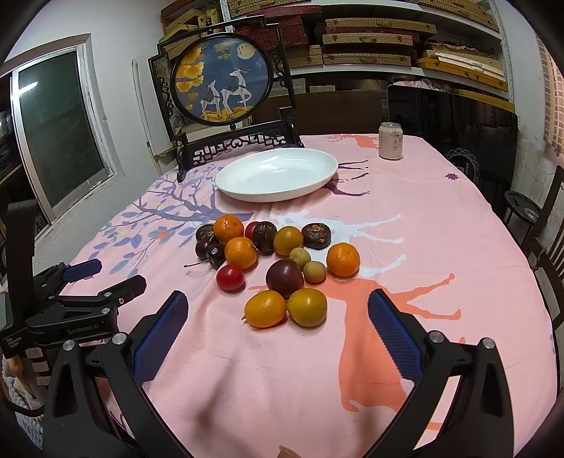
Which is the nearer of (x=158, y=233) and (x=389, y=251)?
(x=389, y=251)

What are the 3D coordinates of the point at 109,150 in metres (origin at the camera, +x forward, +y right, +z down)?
(1.041, -1.121, -0.524)

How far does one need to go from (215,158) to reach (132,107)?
3.574 ft

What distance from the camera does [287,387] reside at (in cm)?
14.4

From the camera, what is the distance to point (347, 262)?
220mm

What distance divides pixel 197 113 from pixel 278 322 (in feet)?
2.006

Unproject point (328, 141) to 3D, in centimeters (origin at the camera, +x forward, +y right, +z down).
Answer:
(64.9, 15.9, -28.7)

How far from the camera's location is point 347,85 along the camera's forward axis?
3.514 ft

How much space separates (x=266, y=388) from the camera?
0.145 meters

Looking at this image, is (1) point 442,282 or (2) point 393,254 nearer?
(1) point 442,282

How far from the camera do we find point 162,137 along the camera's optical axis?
1.381 m

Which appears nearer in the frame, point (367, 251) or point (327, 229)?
point (367, 251)

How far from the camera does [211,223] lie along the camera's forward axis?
0.365m

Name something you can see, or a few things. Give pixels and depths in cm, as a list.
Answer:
- empty white oval plate [317, 184]: 35.2 cm
- dark stand [222, 79]: 50.5 cm
- purple plum [284, 277]: 20.7 cm
- drink can [390, 141]: 44.9 cm

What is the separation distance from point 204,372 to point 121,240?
367 millimetres

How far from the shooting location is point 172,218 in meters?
0.410

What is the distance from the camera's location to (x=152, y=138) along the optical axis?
128.7cm

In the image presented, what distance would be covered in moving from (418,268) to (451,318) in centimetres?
7.6
